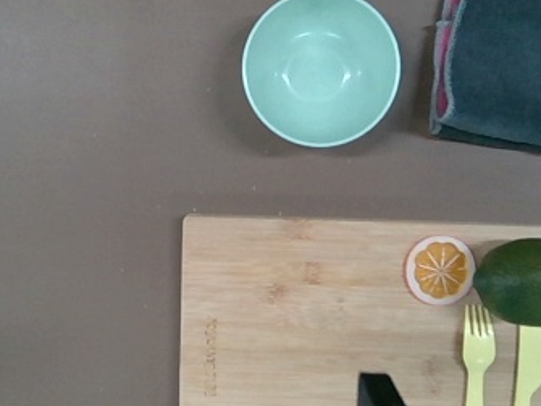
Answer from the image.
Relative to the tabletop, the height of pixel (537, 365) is seventeen millimetres.
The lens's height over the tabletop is five hundred thirty-five millimetres.
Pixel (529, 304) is seventy-one millimetres above the tabletop.
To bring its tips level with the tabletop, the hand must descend three hundred seventy-six millimetres.
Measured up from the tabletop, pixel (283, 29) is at thirty-one millimetres.
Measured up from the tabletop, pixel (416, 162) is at zero millimetres.
